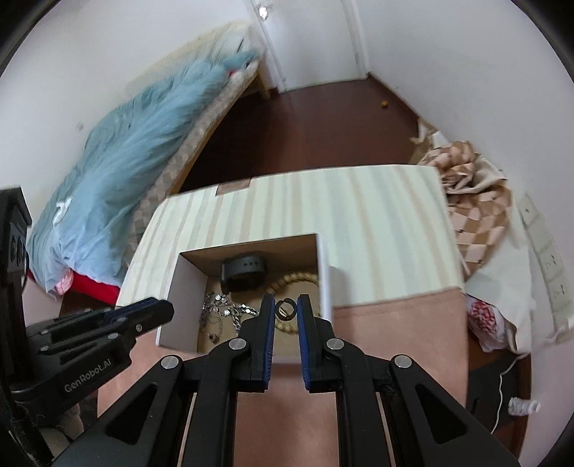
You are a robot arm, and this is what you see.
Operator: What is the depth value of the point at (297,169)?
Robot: 1099 millimetres.
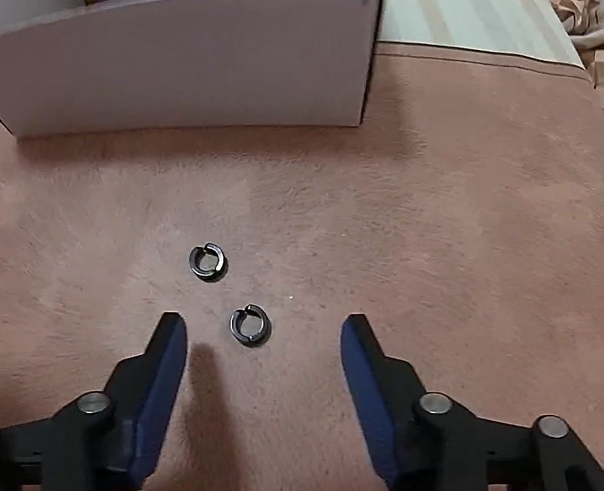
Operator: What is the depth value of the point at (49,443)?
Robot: 60 millimetres.
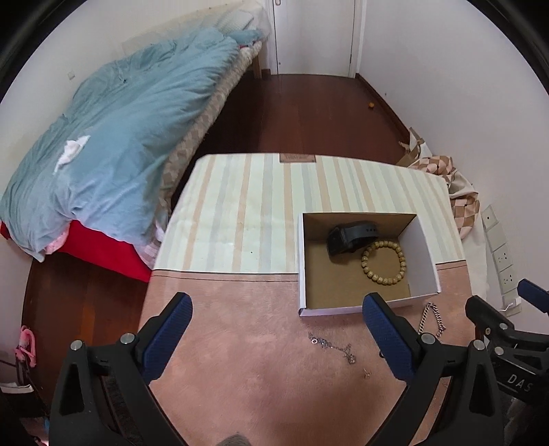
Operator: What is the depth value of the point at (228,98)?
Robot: 1528 millimetres.
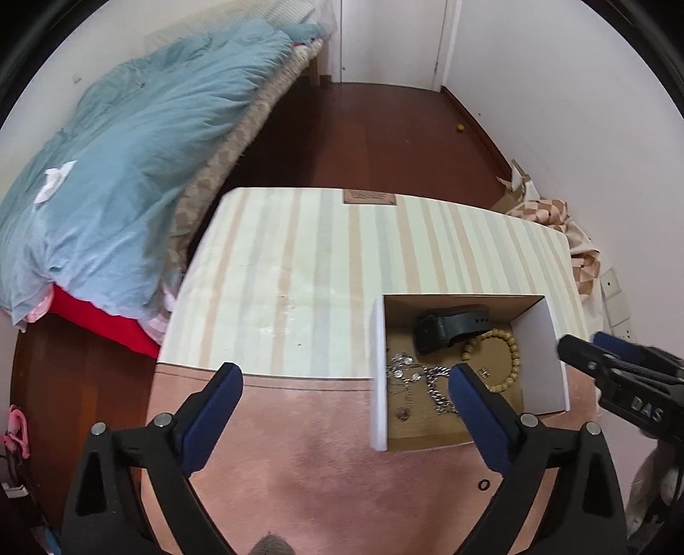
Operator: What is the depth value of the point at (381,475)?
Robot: 196 millimetres.
